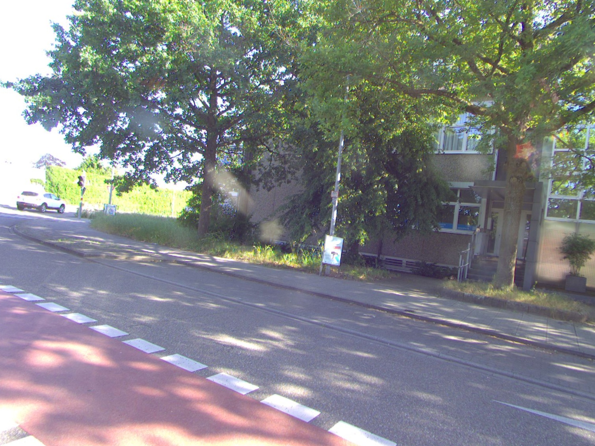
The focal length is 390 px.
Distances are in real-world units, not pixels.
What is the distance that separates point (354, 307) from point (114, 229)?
14.4 metres

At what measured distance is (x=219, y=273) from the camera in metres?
11.0

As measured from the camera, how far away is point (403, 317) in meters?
7.96

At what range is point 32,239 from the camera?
14.0 meters

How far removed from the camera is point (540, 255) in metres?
16.2

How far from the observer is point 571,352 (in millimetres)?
6347

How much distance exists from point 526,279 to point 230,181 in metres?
16.2

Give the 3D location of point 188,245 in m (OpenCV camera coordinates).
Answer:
(-4.31, 0.87, 15.72)

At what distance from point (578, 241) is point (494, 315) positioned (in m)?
7.91

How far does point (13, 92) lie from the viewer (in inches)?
540

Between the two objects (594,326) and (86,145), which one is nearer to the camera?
(594,326)

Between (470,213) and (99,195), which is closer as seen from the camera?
(470,213)

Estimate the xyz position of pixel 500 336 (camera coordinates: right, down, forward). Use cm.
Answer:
(377, 204, 696)

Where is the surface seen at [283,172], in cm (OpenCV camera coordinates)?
(-78, -279, 2230)

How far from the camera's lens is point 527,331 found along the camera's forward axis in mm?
7431

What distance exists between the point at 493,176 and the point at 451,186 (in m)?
3.41

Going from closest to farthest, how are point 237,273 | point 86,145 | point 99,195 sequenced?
point 237,273
point 86,145
point 99,195

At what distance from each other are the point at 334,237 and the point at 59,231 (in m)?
12.7

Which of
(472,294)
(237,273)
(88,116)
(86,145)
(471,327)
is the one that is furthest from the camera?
(86,145)

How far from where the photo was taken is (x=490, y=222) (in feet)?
57.9

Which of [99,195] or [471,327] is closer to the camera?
[471,327]

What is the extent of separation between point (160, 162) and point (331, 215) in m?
10.2

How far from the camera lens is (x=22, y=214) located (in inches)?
1100
